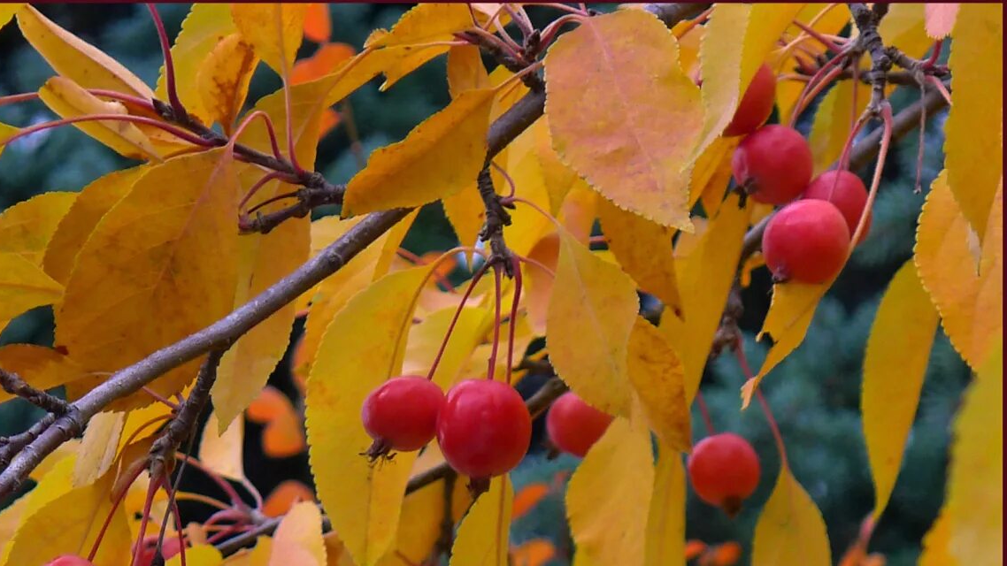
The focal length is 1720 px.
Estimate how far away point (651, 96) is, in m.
0.26
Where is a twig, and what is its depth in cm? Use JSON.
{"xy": [17, 383], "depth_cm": 27.8}
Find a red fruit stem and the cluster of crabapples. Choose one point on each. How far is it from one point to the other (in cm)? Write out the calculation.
Red fruit stem: at (876, 172), depth ≈ 29.5 cm
Cluster of crabapples: at (795, 189), depth ≈ 32.3 cm
Difference in the image plane ≈ 0.8 cm
Depth difference = 32.3 - 29.5 = 2.8 cm
Straight-line distance = √(difference in the image plane² + depth difference²) = √(0.8² + 2.8²) = 2.9 cm
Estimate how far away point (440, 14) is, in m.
0.30
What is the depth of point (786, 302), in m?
0.30
